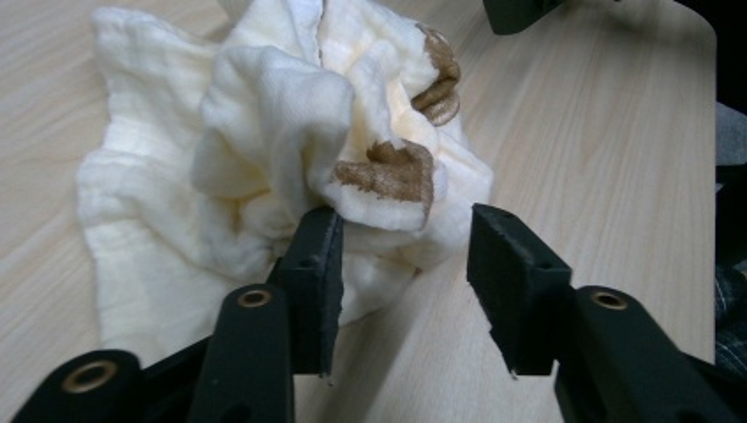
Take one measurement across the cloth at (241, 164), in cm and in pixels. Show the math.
Actual size ≈ 14.4 cm
Edge pixels: (80, 194), (460, 124)
Size in pixels = √((460 - 80)² + (194 - 124)²) = 386 px
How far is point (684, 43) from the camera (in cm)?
25.6
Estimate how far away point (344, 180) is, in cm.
9.2
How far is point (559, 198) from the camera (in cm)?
17.0
